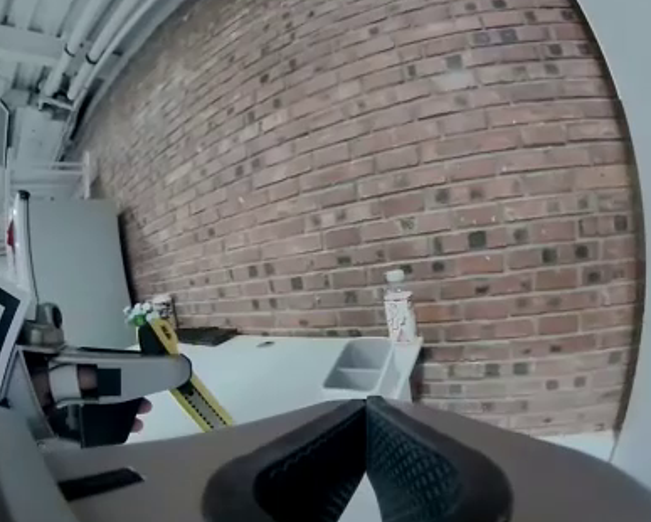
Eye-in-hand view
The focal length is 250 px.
Q: 1 m — is the point at 465,372 closer than that to the camera? Return a boolean.
A: True
Q: Is the point at 544,266 nearer the camera than the point at 436,458 is? Return a boolean.
A: False
Q: How far apart, point to point, are the point at 283,170 and the point at 303,255? Tell me briefly.
A: About 0.267 m apart.
Q: 0.4 m: is the point at 283,170 farther than that from the camera? Return a boolean.
A: True
Q: Camera-wise, the point at 402,468 or the point at 303,255, which is closer? Tell me briefly.
A: That's the point at 402,468.
